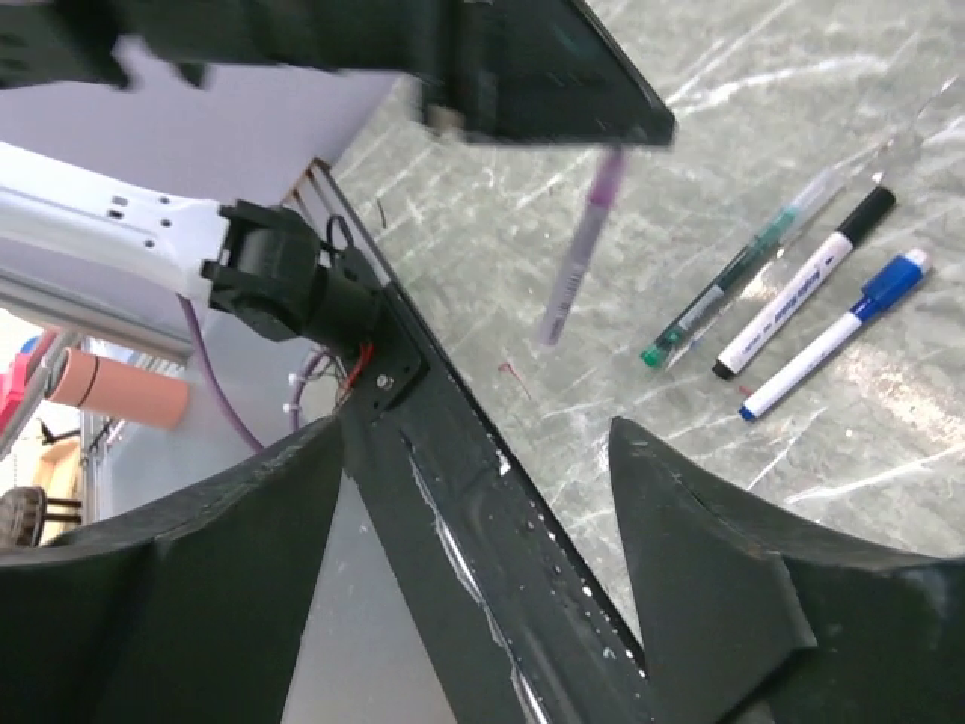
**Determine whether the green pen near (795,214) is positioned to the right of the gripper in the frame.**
yes

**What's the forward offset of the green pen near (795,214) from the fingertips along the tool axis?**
7.2 inches.

